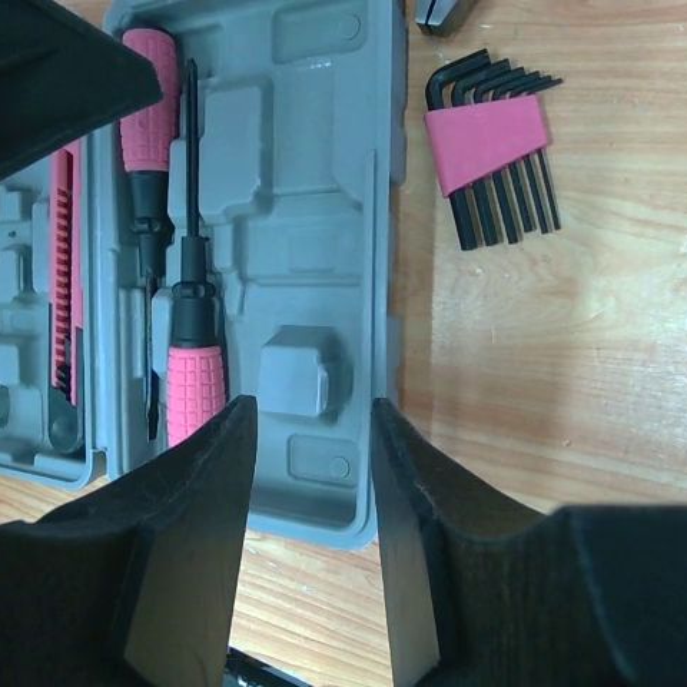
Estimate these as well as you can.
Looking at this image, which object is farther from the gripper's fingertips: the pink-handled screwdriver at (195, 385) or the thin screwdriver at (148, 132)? thin screwdriver
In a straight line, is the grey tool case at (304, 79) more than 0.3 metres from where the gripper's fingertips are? No
